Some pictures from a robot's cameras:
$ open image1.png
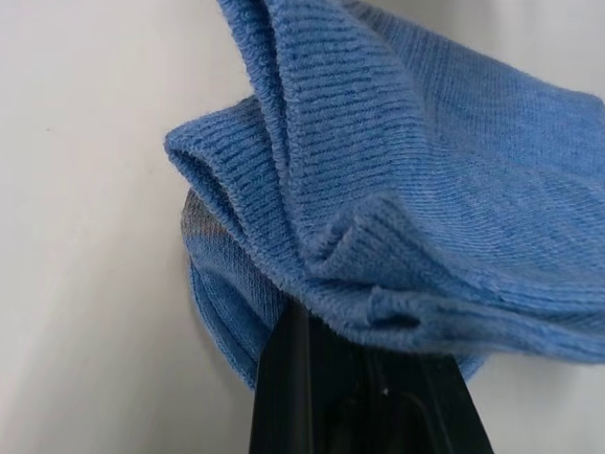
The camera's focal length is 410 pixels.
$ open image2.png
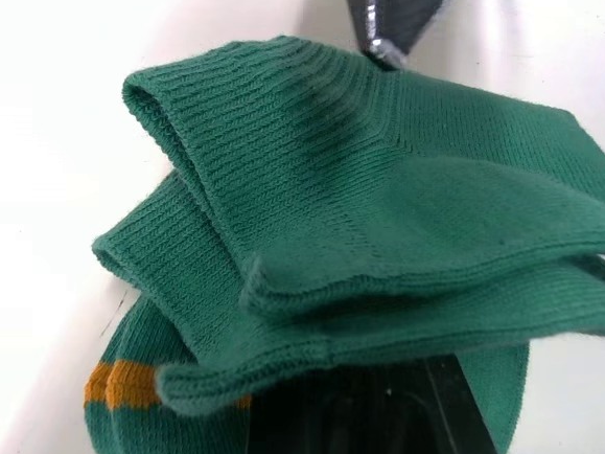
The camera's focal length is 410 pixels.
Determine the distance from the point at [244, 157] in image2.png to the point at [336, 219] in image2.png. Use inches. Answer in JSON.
{"answer_in": 0.9}
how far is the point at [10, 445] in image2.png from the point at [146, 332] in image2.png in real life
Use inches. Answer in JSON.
{"answer_in": 2.8}
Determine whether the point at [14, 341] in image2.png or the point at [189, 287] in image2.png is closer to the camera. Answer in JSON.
{"answer": "point at [189, 287] in image2.png"}
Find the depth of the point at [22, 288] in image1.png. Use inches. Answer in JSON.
{"answer_in": 4.4}
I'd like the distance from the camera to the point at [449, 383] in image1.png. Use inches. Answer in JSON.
{"answer_in": 2.4}
